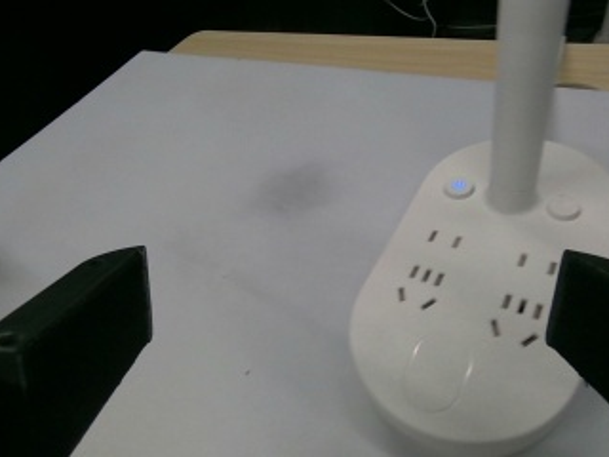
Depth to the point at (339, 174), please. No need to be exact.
31cm

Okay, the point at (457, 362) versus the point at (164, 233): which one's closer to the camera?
the point at (457, 362)

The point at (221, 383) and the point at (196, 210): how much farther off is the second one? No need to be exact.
10cm

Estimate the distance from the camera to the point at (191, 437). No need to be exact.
22cm

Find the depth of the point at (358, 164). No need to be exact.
31cm

